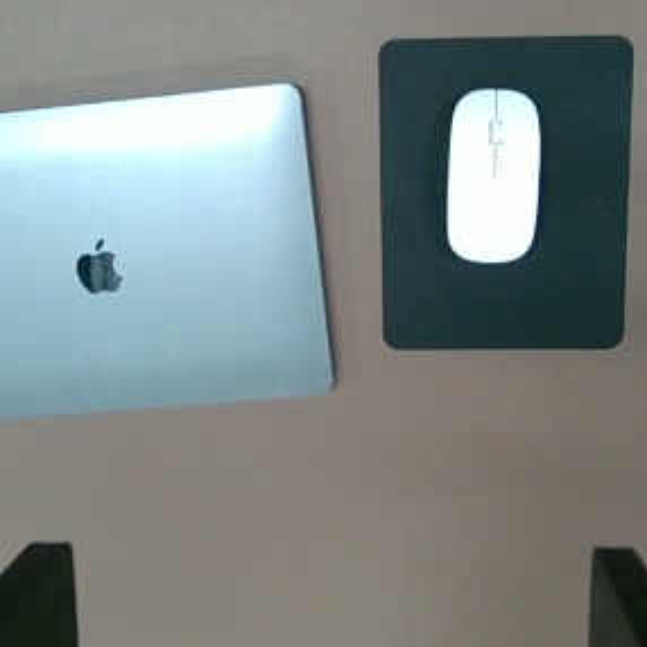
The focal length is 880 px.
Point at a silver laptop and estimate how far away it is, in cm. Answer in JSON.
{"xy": [91, 256], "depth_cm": 59.4}
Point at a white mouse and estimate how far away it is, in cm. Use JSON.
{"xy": [494, 184], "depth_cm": 55.9}
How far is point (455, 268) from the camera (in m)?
0.594
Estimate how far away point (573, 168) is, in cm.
57.8
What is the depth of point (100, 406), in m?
0.616
